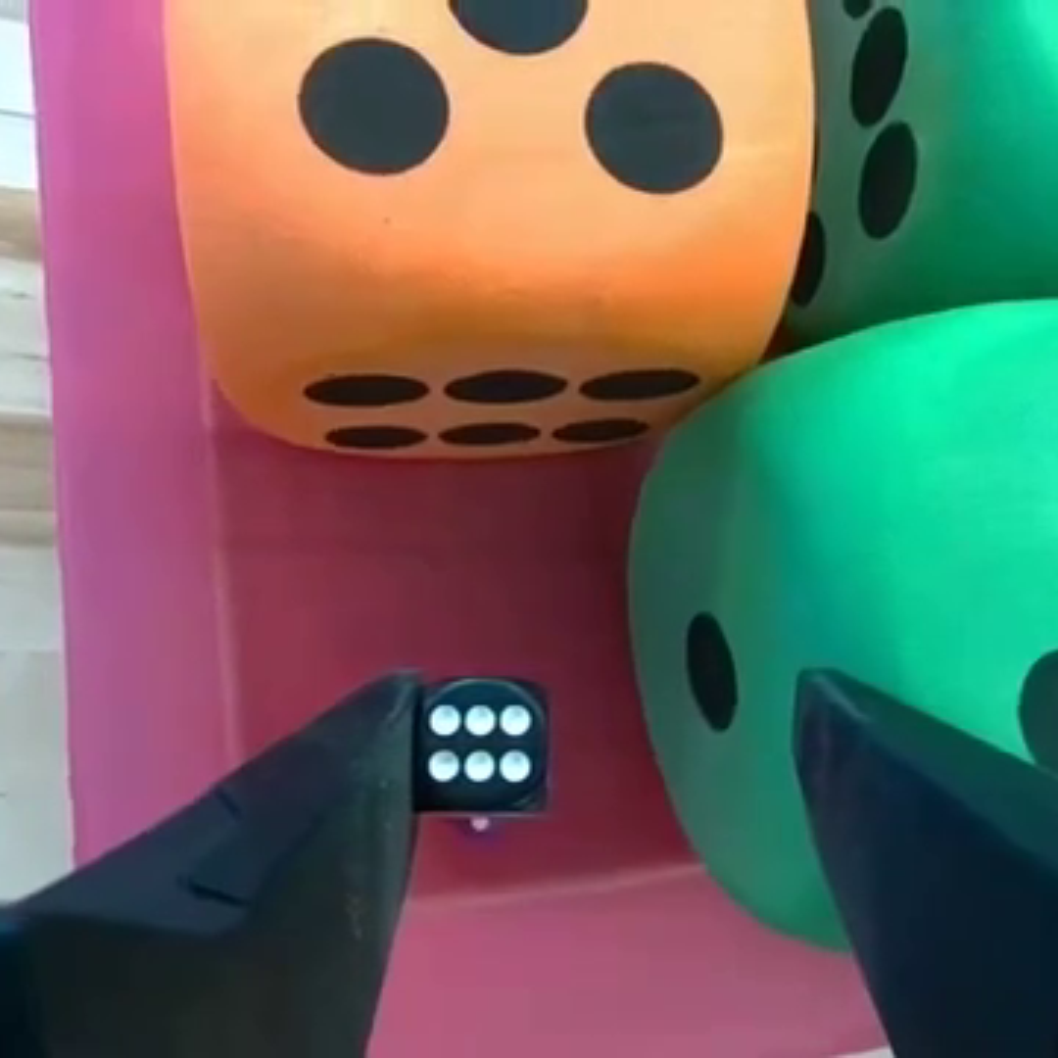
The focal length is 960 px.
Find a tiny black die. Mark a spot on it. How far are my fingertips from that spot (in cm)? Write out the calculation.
Where the fingertips would meet: pixel (619, 704), depth ≈ 11.0 cm
Tiny black die: pixel (486, 745), depth ≈ 9.9 cm
Forward = object depth − fingertip depth = 9.9 − 11.0 = -1.1 cm
Right of the fingertips ≈ -1.5 cm
Down from the fingertips ≈ 0.2 cm
Straight-line distance = √(forward² + right² + down²) = √((-1.1)² + (-1.5)² + 0.2²) = 1.9 cm
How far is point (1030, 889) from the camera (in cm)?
6.5
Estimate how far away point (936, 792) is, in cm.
7.6
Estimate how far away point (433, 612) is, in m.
0.184
